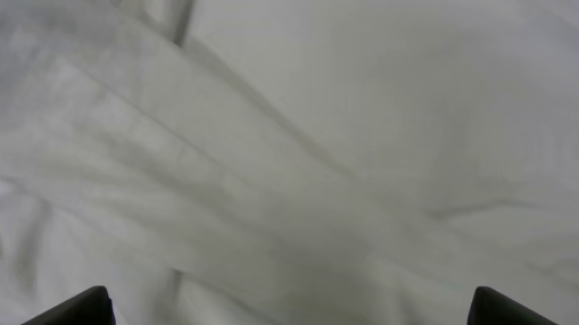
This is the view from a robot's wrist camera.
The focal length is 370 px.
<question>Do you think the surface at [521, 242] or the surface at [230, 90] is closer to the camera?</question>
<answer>surface at [230, 90]</answer>
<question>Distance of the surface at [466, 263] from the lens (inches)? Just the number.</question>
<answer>8.1</answer>
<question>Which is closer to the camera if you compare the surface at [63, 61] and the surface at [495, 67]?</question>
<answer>surface at [63, 61]</answer>
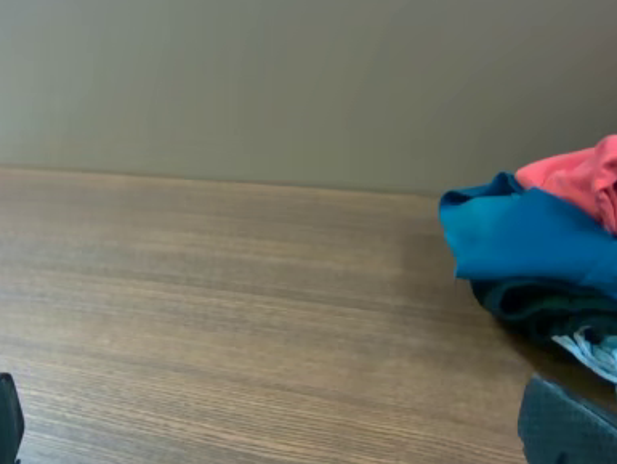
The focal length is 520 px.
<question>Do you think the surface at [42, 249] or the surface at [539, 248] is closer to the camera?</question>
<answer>surface at [539, 248]</answer>
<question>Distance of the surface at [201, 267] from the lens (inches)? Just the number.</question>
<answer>18.9</answer>
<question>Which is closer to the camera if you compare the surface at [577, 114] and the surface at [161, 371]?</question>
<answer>surface at [161, 371]</answer>
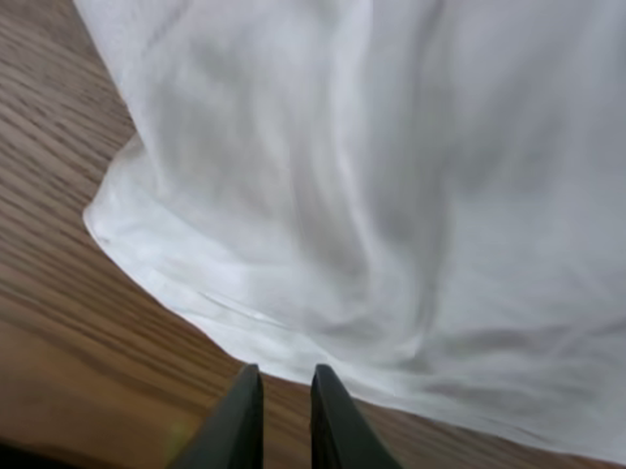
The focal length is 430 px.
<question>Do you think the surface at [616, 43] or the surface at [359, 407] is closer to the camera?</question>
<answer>surface at [616, 43]</answer>
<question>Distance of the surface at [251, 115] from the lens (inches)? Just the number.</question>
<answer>5.2</answer>
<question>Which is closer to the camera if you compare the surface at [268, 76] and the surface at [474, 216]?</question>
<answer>surface at [268, 76]</answer>
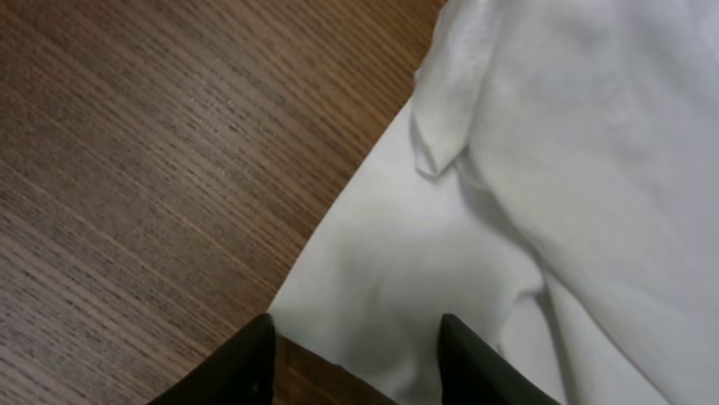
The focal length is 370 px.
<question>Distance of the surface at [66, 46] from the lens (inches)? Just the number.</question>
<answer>4.2</answer>
